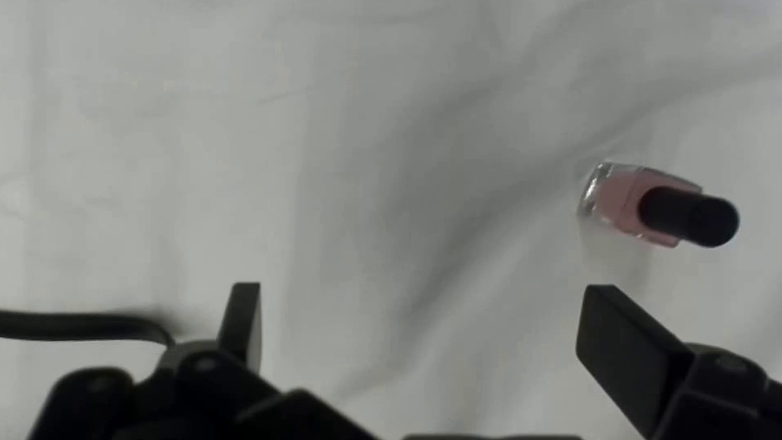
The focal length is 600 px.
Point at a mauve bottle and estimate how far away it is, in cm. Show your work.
Pixel: (642, 200)
Endpoints: (650, 241), (672, 175)
Span in pixels = sqrt((672 - 650)**2 + (241 - 175)**2) = 70 px
True span ~ 2.7 cm
Distance = focal length * true span / span in pixels = 600 * 2.7 / 70 = 23.1 cm
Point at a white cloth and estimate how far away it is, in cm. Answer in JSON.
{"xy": [128, 116], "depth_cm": 29.3}
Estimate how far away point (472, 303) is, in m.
0.29
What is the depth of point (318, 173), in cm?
28.9
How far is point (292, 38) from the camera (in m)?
0.28
